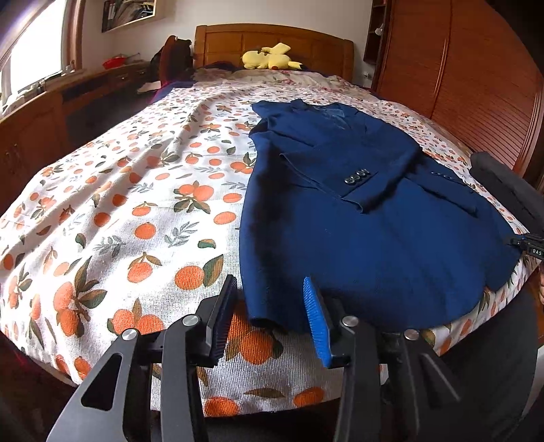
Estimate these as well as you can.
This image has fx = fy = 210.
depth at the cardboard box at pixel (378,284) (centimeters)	Not in frame.
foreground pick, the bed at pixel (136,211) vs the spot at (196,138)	bed at pixel (136,211)
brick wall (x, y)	Not in this picture.
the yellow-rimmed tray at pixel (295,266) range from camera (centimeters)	No yellow-rimmed tray in this image.
